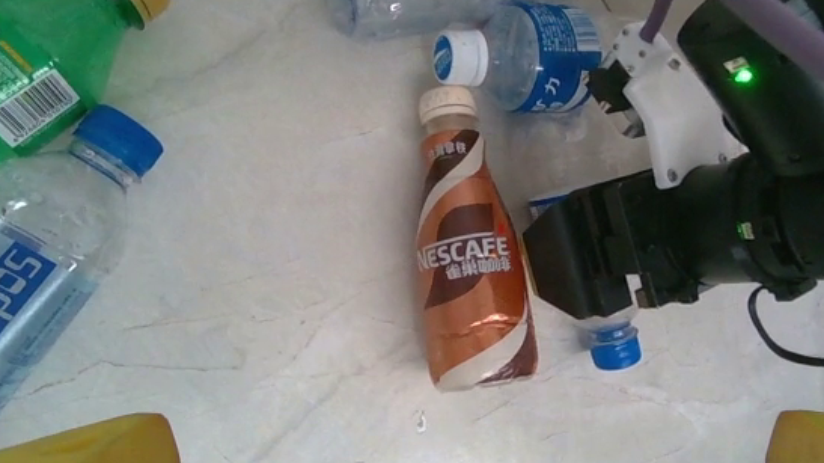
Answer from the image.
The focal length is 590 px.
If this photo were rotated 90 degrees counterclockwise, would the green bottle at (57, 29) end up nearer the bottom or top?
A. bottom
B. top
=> A
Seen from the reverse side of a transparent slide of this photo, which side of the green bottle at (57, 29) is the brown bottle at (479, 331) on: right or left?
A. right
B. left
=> B
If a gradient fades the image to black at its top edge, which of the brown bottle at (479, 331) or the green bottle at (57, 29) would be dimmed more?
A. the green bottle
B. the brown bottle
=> A
